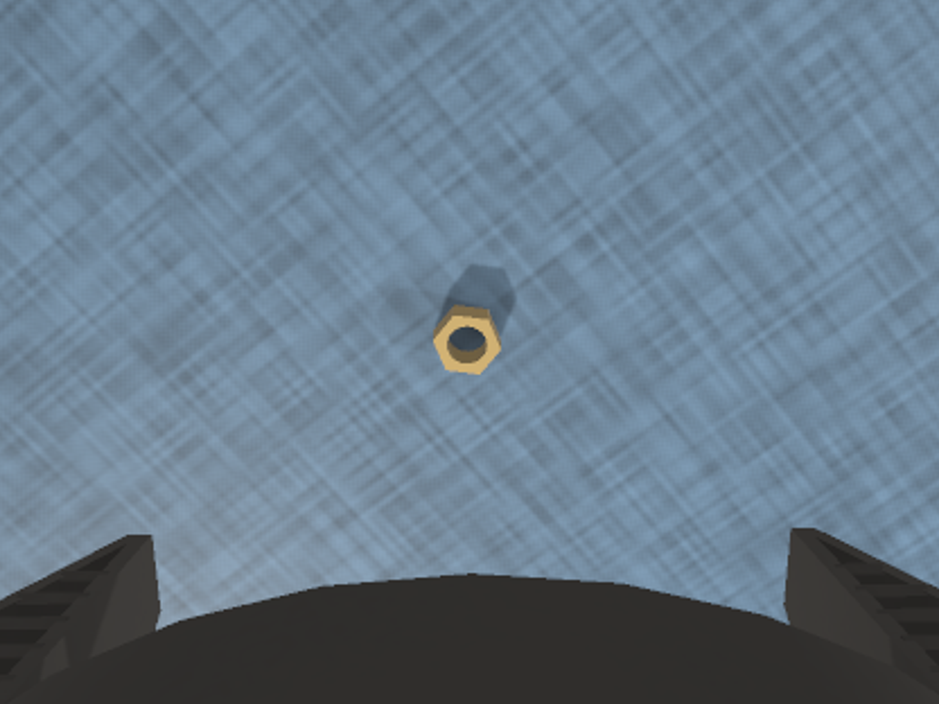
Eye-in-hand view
**how far forward must the claw go to be level with the nut @ (459, 357)
A. 0.03 m
B. 0.07 m**
B. 0.07 m

**How far forward, along the gripper's axis, is the point at (806, 298) from the tips of the jaws?
A. 0.07 m
B. 0.02 m
C. 0.03 m**
A. 0.07 m

**Gripper needs to go left or right to reach the point at (806, 298)?
A. right
B. left**
A. right

